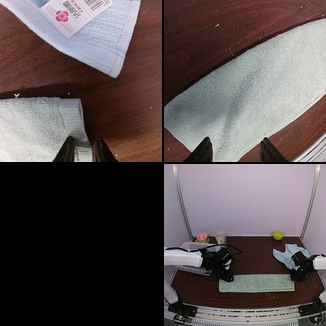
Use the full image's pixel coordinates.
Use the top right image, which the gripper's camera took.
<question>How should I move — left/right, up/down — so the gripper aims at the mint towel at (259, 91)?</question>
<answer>The end effector points straight at the mint towel at (259, 91) after shifting 3.0 centimetres right and 1.8 centimetres up.</answer>
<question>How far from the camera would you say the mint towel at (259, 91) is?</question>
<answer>The z-distance from the camera to the mint towel at (259, 91) is 14.6 centimetres.</answer>
